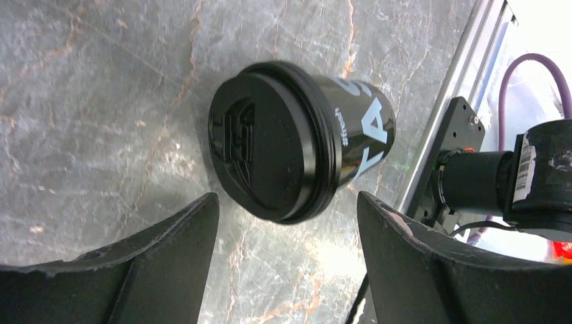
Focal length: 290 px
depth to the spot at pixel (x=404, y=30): 29.9 cm
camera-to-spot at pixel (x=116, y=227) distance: 16.2 cm
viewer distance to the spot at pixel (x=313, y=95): 13.0 cm
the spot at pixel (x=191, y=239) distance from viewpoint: 10.7 cm
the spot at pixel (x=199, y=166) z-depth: 18.7 cm
